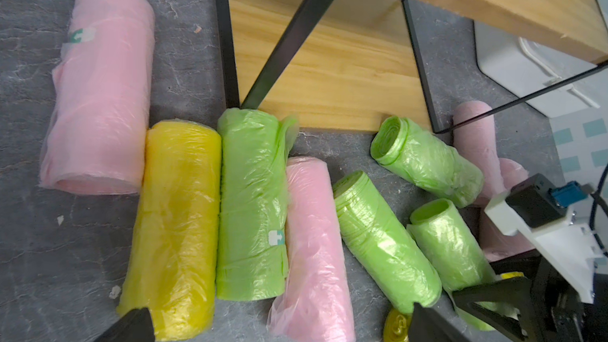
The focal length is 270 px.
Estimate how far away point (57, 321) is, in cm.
17.1
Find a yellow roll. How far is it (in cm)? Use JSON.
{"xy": [173, 255], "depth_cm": 16.9}
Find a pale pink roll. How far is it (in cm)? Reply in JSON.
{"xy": [93, 150], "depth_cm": 16.0}
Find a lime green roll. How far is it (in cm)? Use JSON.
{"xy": [259, 140], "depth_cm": 20.6}
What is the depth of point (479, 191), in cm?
32.2
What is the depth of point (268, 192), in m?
0.200
